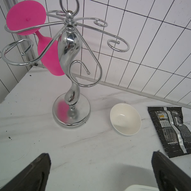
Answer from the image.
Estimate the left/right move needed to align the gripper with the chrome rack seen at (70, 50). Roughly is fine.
Left 0.06 m

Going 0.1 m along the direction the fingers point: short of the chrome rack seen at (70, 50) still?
Yep

